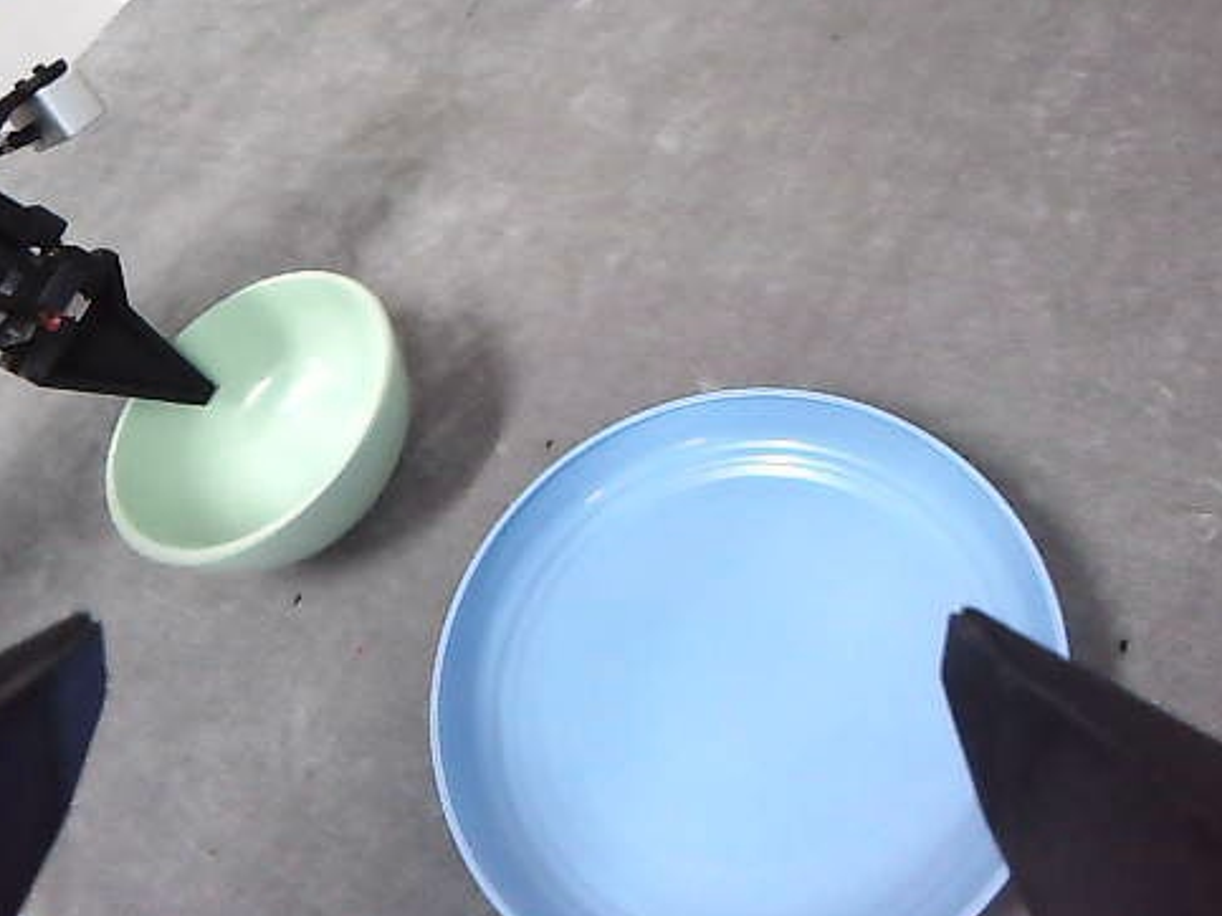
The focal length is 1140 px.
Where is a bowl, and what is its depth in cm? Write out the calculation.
Location: (259, 476)
Edges: (167, 562), (371, 294)
Apparent size = √((371 − 167)² + (562 − 294)²) = 337 px
Physical size ≈ 13.3 cm
Depth = focal length × physical size / apparent size = 1140 × 13.3 / 337 = 45.0 cm
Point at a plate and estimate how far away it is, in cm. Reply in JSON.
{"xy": [702, 780], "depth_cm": 35.6}
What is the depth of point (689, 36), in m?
0.571
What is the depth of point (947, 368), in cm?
40.8
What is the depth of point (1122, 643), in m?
0.335
